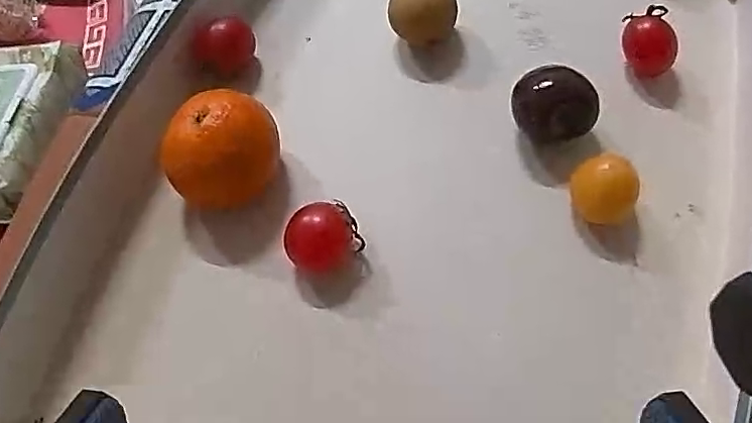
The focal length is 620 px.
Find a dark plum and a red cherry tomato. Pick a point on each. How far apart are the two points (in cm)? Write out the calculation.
Dark plum: pixel (555, 102), depth ≈ 18.7 cm
Red cherry tomato: pixel (316, 235), depth ≈ 18.0 cm
Offset across the image ≈ 8.4 cm
Depth offset = 18.7 - 18.0 = 0.7 cm
Straight-line distance = √(offset across the image² + depth offset²) = √(8.4² + 0.7²) = 8.4 cm
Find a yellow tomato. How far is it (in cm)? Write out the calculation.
Position in the image: (606, 189)
Edge pixels: (592, 156), (618, 226)
Apparent span = √((618 - 592)² + (226 - 156)²) = 75 px
Real span ≈ 2.3 cm
Distance from the camera = focal length × real span / apparent span = 620 × 2.3 / 75 = 19.0 cm
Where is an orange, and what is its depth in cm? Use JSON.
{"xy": [219, 145], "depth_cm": 18.4}
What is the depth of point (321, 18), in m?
0.24
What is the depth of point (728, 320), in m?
0.08
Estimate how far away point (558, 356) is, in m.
0.17
